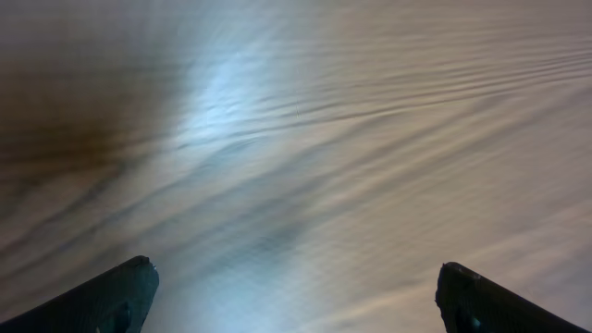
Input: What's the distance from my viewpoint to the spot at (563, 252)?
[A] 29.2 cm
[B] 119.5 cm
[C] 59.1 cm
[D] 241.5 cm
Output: [A] 29.2 cm
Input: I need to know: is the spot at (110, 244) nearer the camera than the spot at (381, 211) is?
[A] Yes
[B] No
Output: [A] Yes
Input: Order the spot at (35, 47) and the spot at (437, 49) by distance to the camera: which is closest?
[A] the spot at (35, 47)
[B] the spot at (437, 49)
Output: [A] the spot at (35, 47)
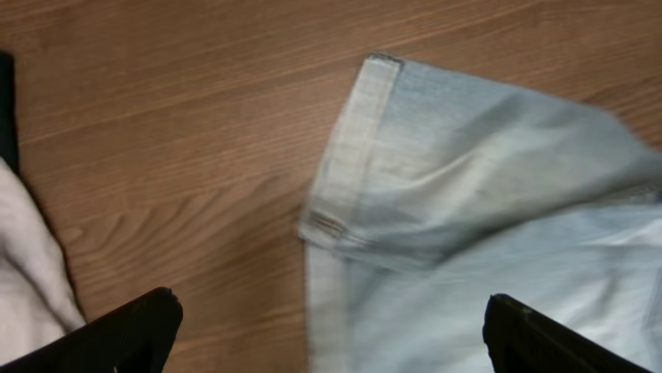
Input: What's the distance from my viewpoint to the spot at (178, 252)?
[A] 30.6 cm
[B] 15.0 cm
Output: [A] 30.6 cm
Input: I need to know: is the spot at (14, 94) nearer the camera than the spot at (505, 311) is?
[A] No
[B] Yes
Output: [A] No
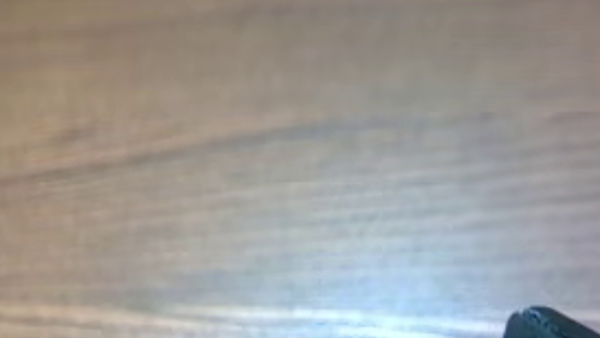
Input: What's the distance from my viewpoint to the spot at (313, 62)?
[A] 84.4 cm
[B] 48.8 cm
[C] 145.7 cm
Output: [B] 48.8 cm
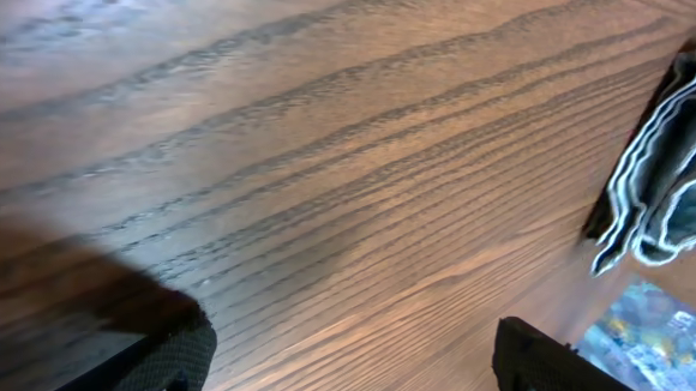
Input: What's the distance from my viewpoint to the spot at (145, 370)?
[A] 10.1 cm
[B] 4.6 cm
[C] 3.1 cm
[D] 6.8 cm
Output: [D] 6.8 cm
